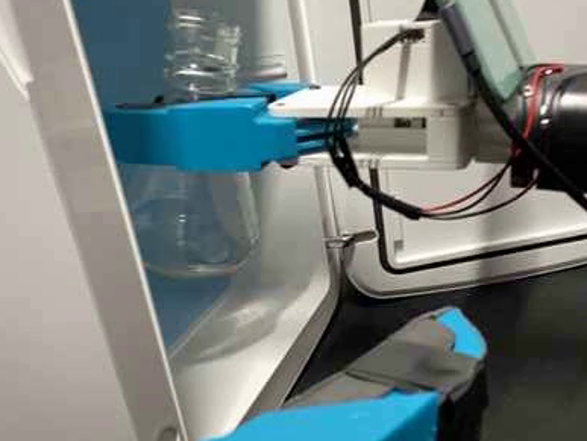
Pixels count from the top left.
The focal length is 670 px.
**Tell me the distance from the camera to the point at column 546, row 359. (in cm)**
Approximately 40.0cm.

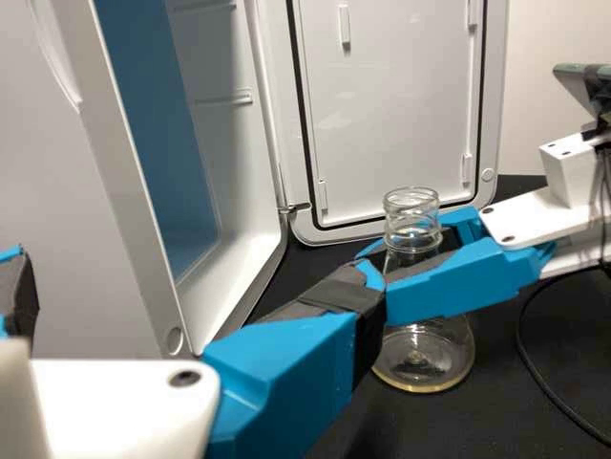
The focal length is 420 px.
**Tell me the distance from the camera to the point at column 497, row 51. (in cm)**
Approximately 46.3cm.

